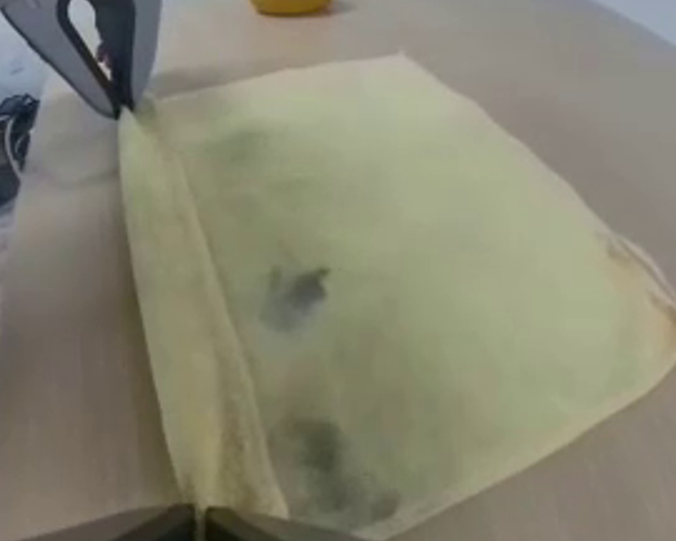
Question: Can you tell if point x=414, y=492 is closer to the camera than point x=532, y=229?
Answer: yes

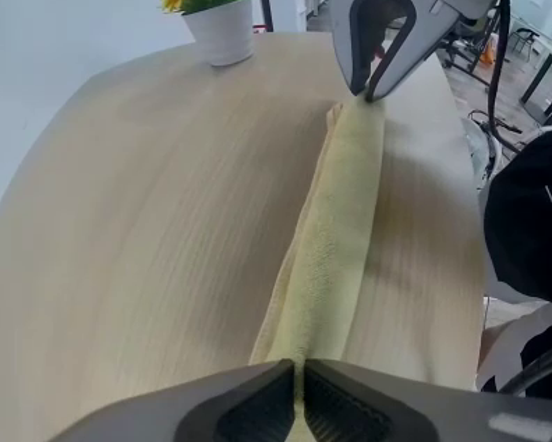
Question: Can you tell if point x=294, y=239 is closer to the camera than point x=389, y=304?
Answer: no

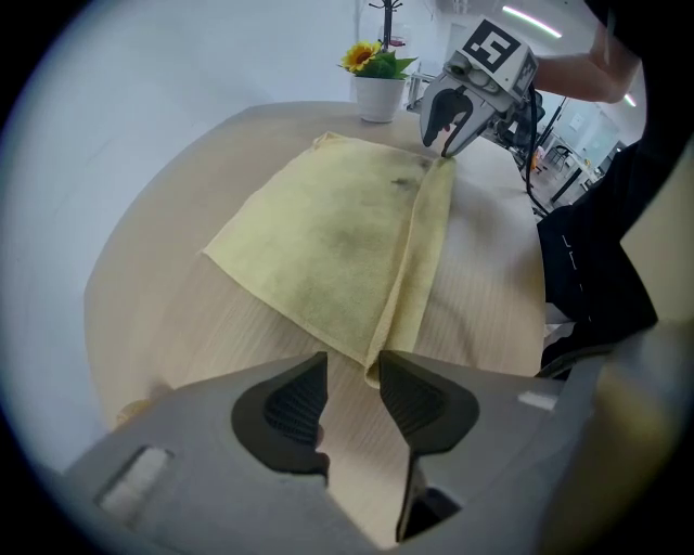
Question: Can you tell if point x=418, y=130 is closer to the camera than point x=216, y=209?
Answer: no

